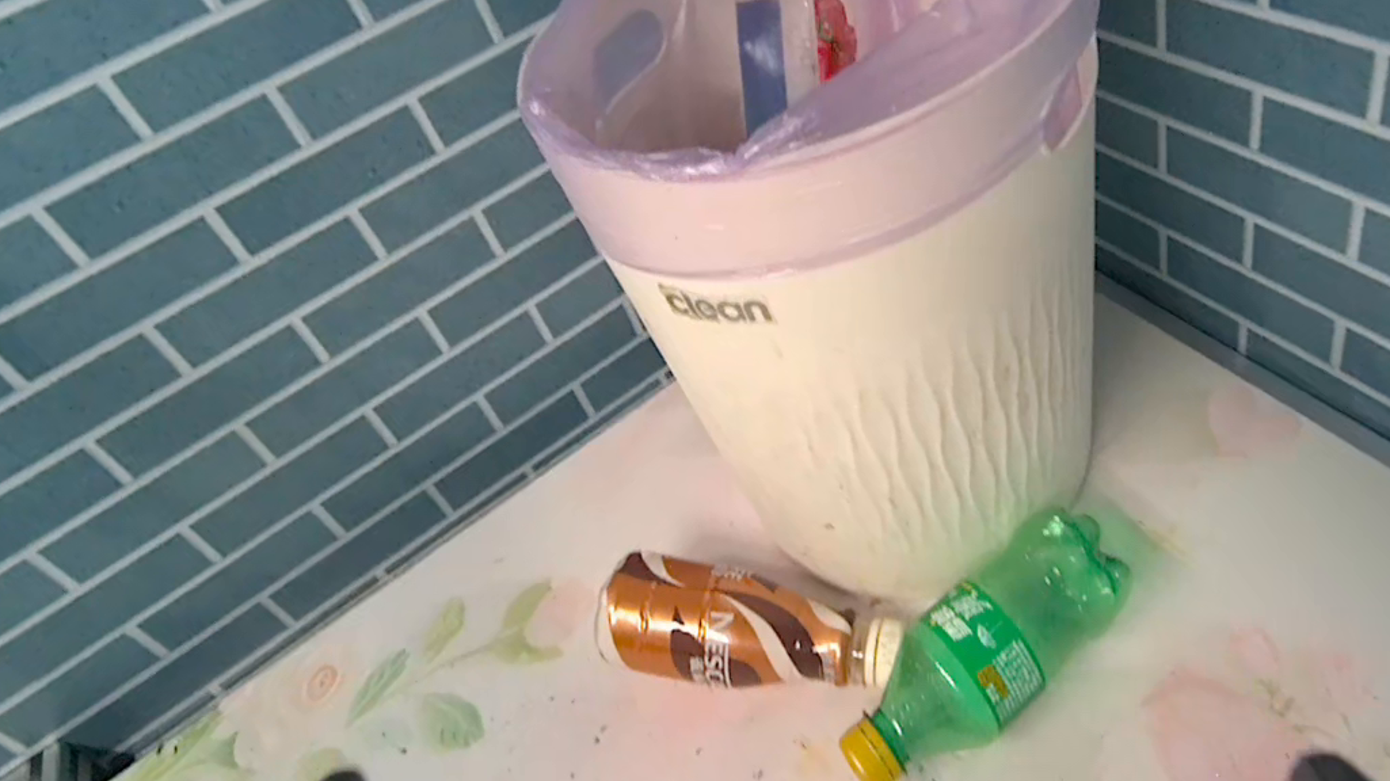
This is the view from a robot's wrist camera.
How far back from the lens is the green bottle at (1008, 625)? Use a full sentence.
From where the picture was taken, the green bottle at (1008, 625) is about 43.7 cm away.
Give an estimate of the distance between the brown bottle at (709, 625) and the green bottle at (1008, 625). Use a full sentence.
The straight-line distance between the brown bottle at (709, 625) and the green bottle at (1008, 625) is 15.5 cm.
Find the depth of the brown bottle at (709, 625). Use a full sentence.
The brown bottle at (709, 625) has a depth from the camera of 48.2 cm.
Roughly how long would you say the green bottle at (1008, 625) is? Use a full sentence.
The real-world length of the green bottle at (1008, 625) comes to approximately 15.8 cm.
